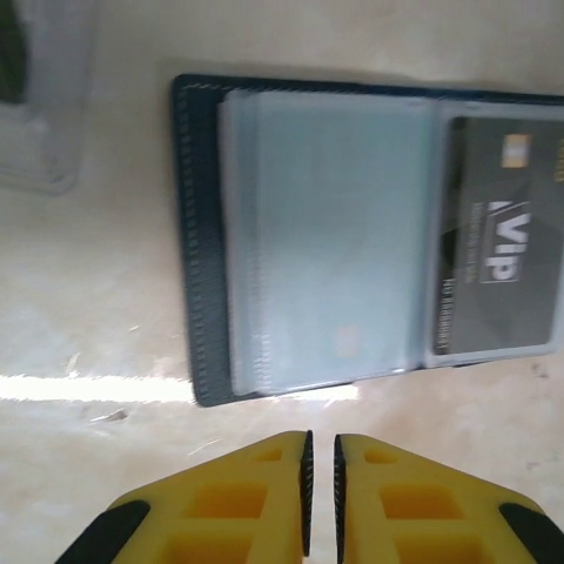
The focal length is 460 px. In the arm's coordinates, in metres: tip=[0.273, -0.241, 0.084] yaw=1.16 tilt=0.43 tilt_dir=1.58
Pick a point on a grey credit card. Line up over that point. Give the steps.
Grey credit card: pixel (510, 175)
Spot straight below the gripper: (252, 344)
Offset right in the image ≈ 0.093 m
Offset up in the image ≈ 0.051 m
Image right, in the arm's axes = (cos(yaw), sin(yaw)) = (cos(1.16), sin(1.16)) = (0.399, 0.917)
Image up, in the arm's axes = (-sin(yaw), cos(yaw)) = (-0.917, 0.399)
Move = offset right × image right + offset up × image up = 0.093 × (0.399, 0.917) + 0.051 × (-0.917, 0.399) = (-0.010, 0.106) m
Goal = tip + move = (0.273, -0.241) + (-0.010, 0.106) = (0.263, -0.135) m
Distance to move = √((-0.010)² + 0.106²) = 0.106 m
Lined up before the move (within 0.02 m)? 0.106 ≥ 0.02, so no
